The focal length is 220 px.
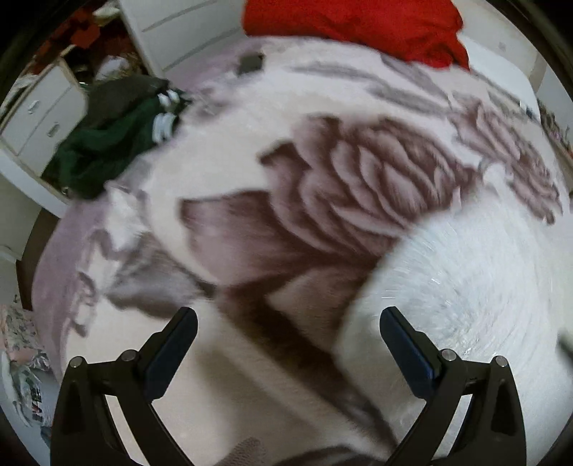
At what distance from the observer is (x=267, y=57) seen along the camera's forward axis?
0.43 meters

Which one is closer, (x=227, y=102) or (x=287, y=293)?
(x=287, y=293)

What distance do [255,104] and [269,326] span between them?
376 mm

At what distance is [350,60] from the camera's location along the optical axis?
0.41 meters

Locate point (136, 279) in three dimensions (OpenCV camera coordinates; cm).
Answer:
(-20.8, 4.9, 24.8)

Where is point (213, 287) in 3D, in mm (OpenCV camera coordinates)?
(-88, 52, 250)

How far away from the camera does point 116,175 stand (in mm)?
302

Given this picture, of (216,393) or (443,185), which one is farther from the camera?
(443,185)

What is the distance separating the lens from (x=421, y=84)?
38.0 centimetres

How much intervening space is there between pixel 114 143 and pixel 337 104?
0.41 m

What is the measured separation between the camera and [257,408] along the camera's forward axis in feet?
0.63

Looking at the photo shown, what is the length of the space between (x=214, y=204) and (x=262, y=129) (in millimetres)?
153

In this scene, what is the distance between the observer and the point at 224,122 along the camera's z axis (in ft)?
1.14

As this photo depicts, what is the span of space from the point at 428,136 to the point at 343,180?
222mm

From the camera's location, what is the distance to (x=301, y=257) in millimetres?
258

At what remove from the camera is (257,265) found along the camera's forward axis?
0.26m

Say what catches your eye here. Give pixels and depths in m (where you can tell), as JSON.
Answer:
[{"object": "fuzzy white garment", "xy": [476, 286]}, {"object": "green jacket", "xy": [104, 151]}, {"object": "rose-patterned blanket", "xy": [222, 186], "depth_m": 0.301}]
